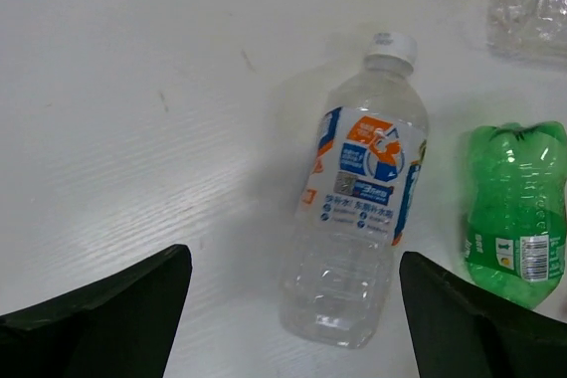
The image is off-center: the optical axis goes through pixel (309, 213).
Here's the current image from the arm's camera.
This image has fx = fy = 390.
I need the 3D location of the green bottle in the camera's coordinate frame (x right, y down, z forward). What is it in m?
[0.131, -0.030, 0.241]

